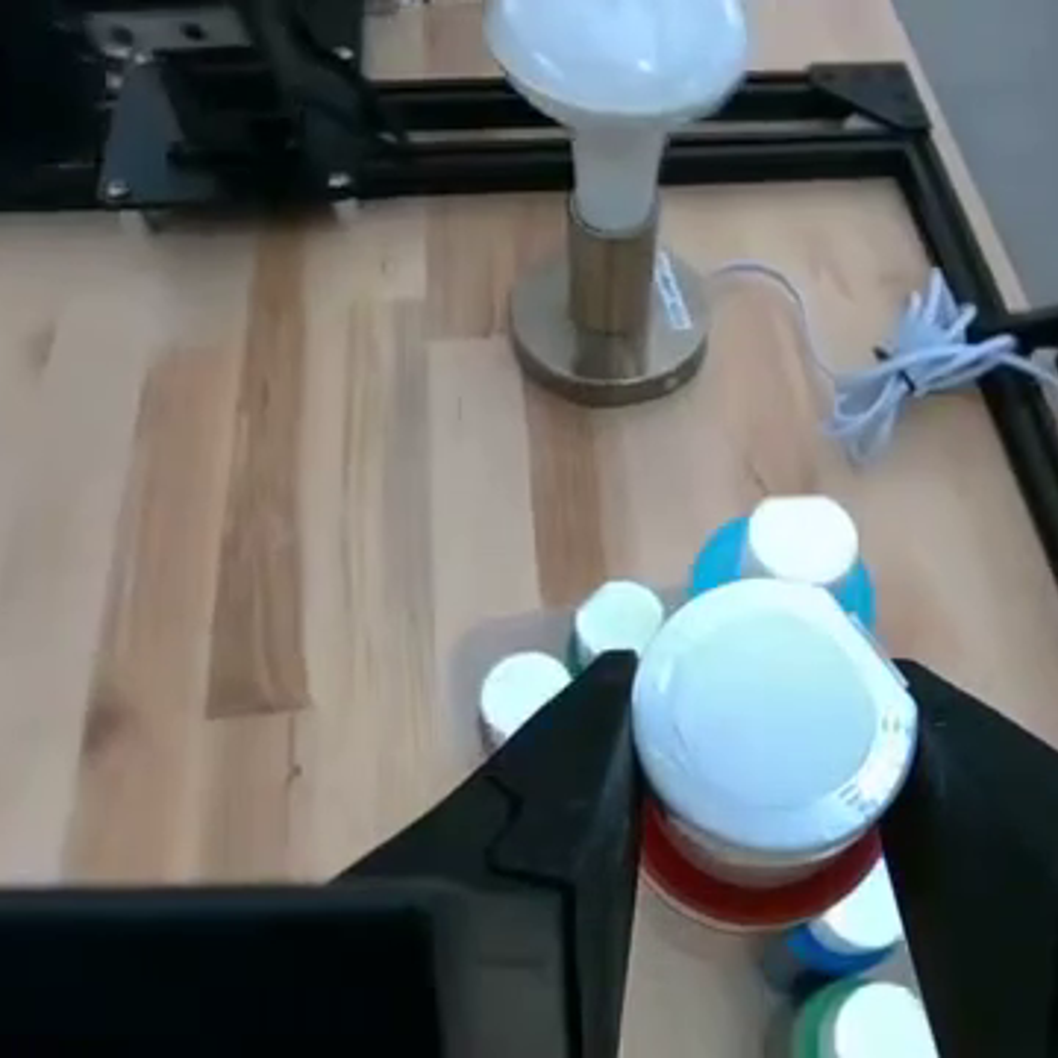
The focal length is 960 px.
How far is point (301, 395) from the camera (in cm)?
44.4
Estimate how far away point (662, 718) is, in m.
0.088
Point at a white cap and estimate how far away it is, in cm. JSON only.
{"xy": [771, 703], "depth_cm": 8.8}
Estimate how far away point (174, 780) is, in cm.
35.0
